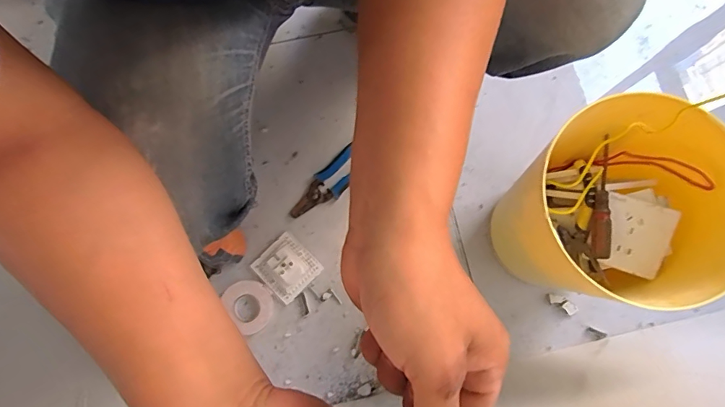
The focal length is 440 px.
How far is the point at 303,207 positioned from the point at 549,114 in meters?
0.453

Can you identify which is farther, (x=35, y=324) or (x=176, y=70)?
(x=35, y=324)

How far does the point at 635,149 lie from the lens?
54.7 cm

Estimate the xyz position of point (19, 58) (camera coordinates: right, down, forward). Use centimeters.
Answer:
(-20.7, -8.8, 26.8)

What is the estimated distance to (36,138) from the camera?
0.263 meters

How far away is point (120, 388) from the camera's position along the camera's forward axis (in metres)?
0.246

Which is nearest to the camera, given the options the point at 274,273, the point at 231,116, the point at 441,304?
the point at 441,304

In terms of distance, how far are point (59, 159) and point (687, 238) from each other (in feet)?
2.066

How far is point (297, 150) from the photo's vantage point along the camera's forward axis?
2.471 feet

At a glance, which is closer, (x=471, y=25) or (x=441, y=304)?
(x=441, y=304)

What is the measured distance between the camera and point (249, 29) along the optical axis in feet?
1.548

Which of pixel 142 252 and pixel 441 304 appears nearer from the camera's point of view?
pixel 441 304

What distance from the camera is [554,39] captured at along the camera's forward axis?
1.248 ft

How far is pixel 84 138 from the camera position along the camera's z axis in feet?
0.927

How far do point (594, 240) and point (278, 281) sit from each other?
0.447 meters

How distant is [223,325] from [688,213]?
54.9 centimetres

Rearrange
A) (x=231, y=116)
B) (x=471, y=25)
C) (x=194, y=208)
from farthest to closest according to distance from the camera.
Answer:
(x=231, y=116) → (x=194, y=208) → (x=471, y=25)

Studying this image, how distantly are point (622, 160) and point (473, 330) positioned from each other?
1.571 feet

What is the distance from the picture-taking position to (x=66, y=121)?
11.01 inches

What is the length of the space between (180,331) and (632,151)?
1.797 ft

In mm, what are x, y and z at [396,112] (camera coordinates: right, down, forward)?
(18, -50, 243)

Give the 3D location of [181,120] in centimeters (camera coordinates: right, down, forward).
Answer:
(-14.9, -6.8, 36.7)

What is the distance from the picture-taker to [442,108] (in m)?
0.242
